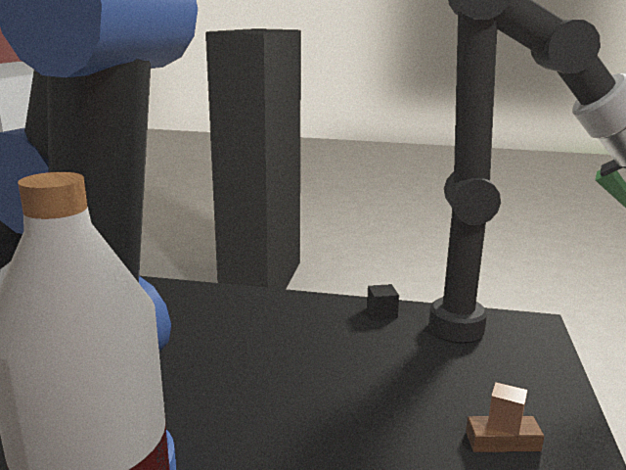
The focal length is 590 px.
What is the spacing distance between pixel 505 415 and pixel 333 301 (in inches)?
13.80

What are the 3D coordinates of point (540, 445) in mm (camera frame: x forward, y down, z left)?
(559, 203, -220)

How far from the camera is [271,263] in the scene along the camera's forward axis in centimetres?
199.4

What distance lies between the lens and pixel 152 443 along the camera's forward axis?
339mm

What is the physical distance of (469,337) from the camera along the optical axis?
744 millimetres

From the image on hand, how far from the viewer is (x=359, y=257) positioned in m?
2.58

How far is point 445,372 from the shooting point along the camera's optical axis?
2.257 ft

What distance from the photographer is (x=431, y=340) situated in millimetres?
757

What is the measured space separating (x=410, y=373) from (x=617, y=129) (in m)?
0.37

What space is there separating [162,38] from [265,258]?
1.58 m

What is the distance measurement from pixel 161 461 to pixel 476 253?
1.589 feet

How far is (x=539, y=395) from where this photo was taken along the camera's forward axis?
64.7 cm

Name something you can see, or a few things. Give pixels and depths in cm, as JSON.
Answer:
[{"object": "bottle", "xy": [72, 345], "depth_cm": 29.0}, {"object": "block", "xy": [507, 408], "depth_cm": 55.0}]

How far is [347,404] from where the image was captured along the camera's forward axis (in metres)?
0.63

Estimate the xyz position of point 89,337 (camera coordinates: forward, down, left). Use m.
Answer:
(0.294, 0.051, 0.110)
